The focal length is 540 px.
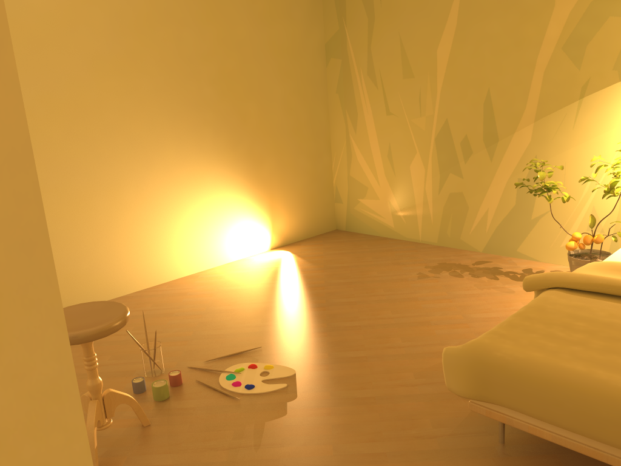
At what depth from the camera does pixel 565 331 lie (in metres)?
1.93

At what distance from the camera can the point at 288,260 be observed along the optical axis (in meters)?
4.56

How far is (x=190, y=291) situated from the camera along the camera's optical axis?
12.9ft

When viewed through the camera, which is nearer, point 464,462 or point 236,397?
point 464,462

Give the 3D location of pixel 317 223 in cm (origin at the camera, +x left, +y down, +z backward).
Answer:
(-7, -9, -530)

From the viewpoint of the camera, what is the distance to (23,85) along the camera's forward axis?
10.9 feet

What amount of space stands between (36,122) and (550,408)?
328cm

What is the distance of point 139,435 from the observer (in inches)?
87.5

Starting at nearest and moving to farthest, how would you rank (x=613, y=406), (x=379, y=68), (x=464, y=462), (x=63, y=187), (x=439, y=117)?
(x=613, y=406)
(x=464, y=462)
(x=63, y=187)
(x=439, y=117)
(x=379, y=68)

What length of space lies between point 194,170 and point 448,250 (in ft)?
7.16

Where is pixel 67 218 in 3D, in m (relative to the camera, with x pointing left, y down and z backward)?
(1.63, -0.10, -3.61)

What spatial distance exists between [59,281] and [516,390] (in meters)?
3.03

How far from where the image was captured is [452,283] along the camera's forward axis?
12.2ft

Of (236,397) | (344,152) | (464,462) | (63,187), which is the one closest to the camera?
(464,462)

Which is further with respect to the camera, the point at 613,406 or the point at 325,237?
the point at 325,237

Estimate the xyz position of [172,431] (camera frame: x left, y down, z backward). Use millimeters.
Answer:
(575, 825, -2240)

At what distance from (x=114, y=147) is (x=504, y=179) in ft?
9.45

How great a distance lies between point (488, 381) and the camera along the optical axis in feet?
5.90

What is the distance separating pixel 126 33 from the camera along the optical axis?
3742 mm

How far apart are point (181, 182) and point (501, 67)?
254 centimetres

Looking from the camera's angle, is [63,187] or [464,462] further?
[63,187]

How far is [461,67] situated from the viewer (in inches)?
163

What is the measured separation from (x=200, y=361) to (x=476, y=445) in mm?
1460
